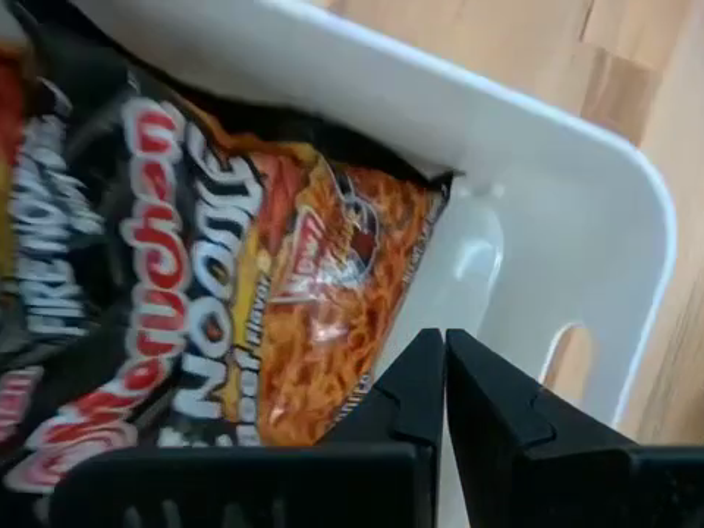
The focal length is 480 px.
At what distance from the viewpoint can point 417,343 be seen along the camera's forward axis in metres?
0.10

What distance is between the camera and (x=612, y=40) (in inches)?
7.08

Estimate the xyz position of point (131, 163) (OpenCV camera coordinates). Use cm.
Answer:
(-5.2, -2.4, 11.9)

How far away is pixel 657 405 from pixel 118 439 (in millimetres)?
199

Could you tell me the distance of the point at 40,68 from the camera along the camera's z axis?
114mm

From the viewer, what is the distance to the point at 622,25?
18.0 centimetres

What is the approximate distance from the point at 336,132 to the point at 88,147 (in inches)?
2.63

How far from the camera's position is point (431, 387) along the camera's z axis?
74 millimetres

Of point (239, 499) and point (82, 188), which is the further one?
point (82, 188)

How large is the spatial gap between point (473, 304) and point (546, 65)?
0.324 ft

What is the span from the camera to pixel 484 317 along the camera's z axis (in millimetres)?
171

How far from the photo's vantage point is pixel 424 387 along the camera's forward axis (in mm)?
73

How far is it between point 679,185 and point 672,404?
3.65 inches

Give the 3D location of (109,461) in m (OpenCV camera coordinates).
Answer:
(-0.018, 0.015, 0.037)

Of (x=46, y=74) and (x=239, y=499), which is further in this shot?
(x=46, y=74)

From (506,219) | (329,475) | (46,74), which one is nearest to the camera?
(329,475)

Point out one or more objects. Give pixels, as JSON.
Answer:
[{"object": "dark packet", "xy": [351, 294]}]

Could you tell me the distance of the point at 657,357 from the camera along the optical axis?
18.7cm
